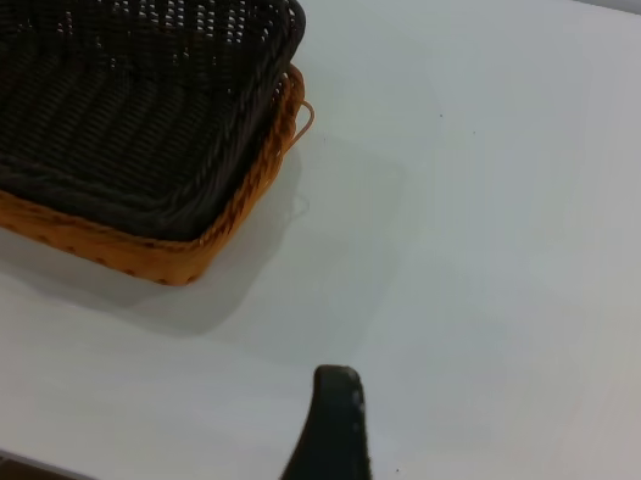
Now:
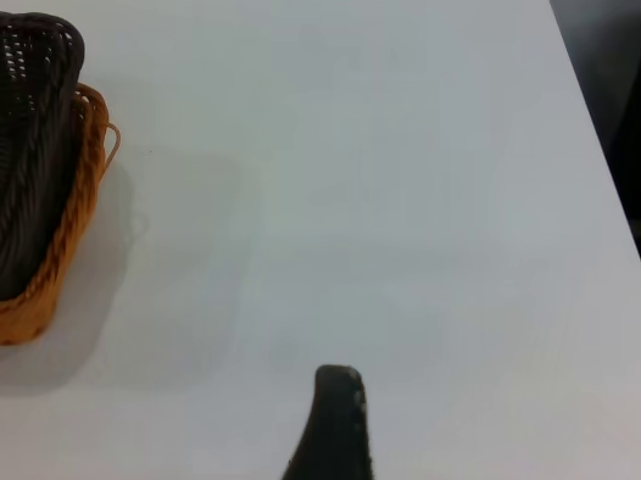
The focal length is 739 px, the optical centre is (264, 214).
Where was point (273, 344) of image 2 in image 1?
[408, 353]
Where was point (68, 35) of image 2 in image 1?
[292, 12]
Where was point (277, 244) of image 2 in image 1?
[432, 258]
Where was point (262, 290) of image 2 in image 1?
[408, 299]
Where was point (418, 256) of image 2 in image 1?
[576, 309]
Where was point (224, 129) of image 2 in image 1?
[404, 135]
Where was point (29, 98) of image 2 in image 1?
[237, 62]
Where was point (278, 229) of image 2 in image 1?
[437, 245]
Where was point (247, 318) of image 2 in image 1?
[388, 322]
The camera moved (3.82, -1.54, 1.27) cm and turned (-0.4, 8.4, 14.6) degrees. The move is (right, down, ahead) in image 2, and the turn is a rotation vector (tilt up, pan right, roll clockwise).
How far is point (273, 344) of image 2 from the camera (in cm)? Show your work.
In image 1: (408, 353)
Lens distortion: small
Corrected for the turn = (408, 353) rotated by (0.4, -8.4, -14.6) degrees = (328, 319)
Shift in x = 328 - 273 = 55 px
Pixels from centre = 328 - 264 = 64 px
Depth = (focal length * move right - pixels from centre * move ahead) / shift = (739 * 3.82 - 64 * 1.27) / 55 = (2822.98 - 81.28) / 55 = 2741.7 / 55 = 49.8 cm
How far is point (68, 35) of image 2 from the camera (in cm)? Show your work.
In image 1: (292, 12)
Lens distortion: small
Corrected for the turn = (292, 12) rotated by (0.4, -8.4, -14.6) degrees = (131, 18)
Shift in x = 131 - 68 = 63 px
Pixels from centre = 131 - 264 = -133 px
Depth = (focal length * move right - pixels from centre * move ahead) / shift = (739 * 3.82 - (-133) * 1.27) / 63 = (2822.98 - (-168.91)) / 63 = 2991.89 / 63 = 47.5 cm
